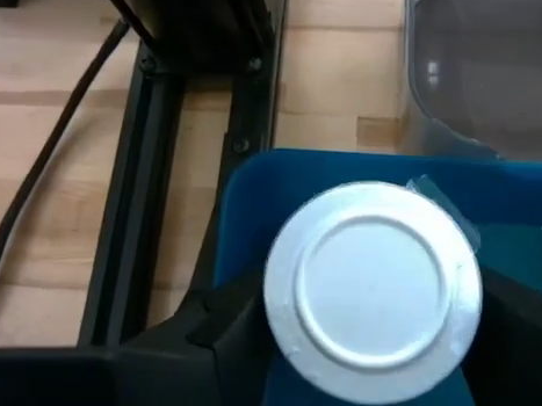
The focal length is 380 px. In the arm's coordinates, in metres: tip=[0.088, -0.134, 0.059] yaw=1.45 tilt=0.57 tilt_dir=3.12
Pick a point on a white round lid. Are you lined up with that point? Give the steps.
White round lid: at (373, 289)
Going straight down, the gripper lands at: (360, 266)
Offset right in the picture ≈ 0.002 m
Offset up in the picture ≈ -0.006 m
Picture right, in the arm's axes = (cos(yaw), sin(yaw)) = (cos(1.45), sin(1.45)) = (0.121, 0.993)
Picture up, in the arm's axes = (-sin(yaw), cos(yaw)) = (-0.993, 0.121)
Move = offset right · picture right + offset up · picture up = 0.002 · (0.121, 0.993) + (-0.006) · (-0.993, 0.121) = (0.006, 0.001) m
Goal = tip + move = (0.088, -0.134) + (0.006, 0.001) = (0.094, -0.133) m
Length of the move = √(0.006² + 0.001²) = 0.006 m
Lined up (within 0.02 m)? 0.006 < 0.02, so yes
